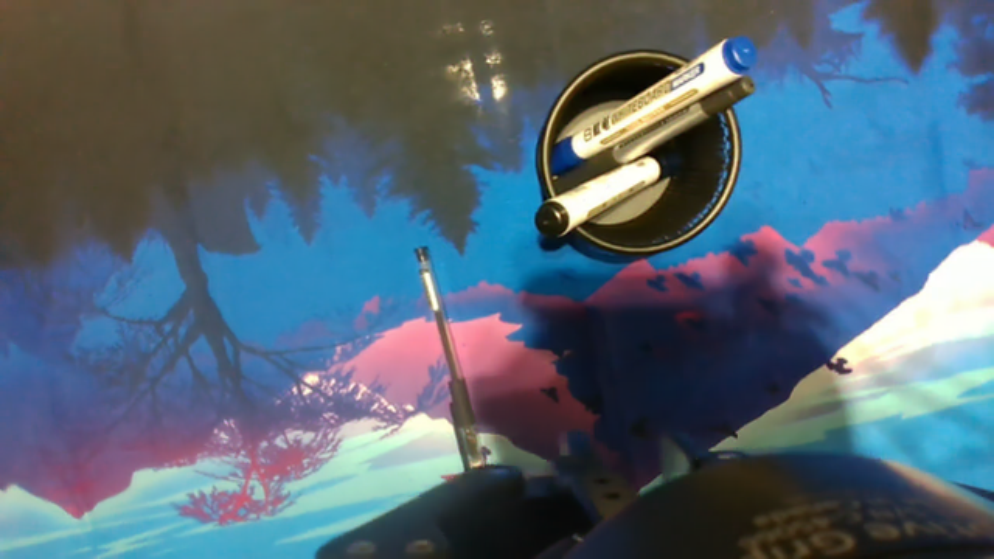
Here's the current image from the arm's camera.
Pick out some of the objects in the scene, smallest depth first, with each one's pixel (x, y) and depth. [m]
- blue whiteboard marker: [730, 59]; 0.276 m
- black whiteboard marker: [559, 215]; 0.287 m
- black pen cup: [709, 154]; 0.347 m
- clear pen: [462, 413]; 0.435 m

